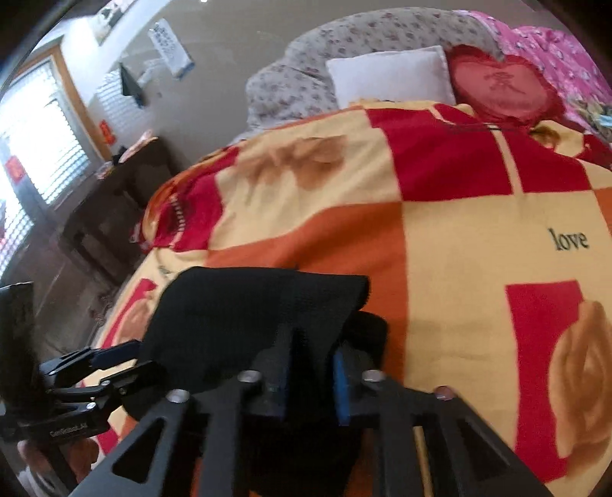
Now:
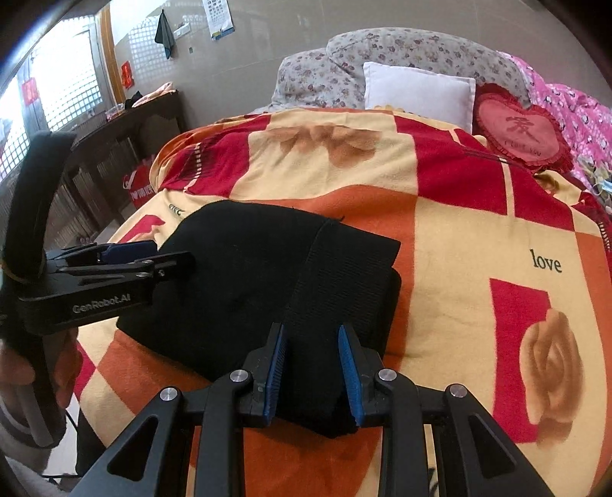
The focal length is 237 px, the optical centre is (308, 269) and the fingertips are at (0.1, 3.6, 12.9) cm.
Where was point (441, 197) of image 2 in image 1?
[429, 195]
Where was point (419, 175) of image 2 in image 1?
[398, 175]
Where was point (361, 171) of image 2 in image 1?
[333, 189]
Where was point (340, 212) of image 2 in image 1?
[314, 246]
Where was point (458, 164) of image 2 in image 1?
[442, 149]
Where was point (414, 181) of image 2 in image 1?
[394, 184]
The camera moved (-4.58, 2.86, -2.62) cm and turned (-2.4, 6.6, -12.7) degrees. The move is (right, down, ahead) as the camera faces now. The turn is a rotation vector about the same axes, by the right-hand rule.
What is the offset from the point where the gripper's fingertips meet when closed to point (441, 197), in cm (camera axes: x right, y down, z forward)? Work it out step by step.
In image 1: (429, 195)
Lens distortion: too large to triangulate
Estimated depth ≈ 23.4 cm
Right of the camera ≈ 15.5 cm
Down from the camera ≈ -8.4 cm
Offset = (right, down, depth) − fingertips = (15.5, -8.4, 23.4) − (0.1, 3.6, 12.9) = (15.4, -12.0, 10.5) cm
Between the fingers? no
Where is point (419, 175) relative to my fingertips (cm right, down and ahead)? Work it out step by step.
In image 1: (398, 175)
Lens distortion: too large to triangulate
Estimated depth ≈ 23.8 cm
Right of the camera ≈ 13.0 cm
Down from the camera ≈ -11.1 cm
Offset = (right, down, depth) − fingertips = (13.0, -11.1, 23.8) − (0.1, 3.6, 12.9) = (12.9, -14.7, 10.9) cm
Between the fingers? no
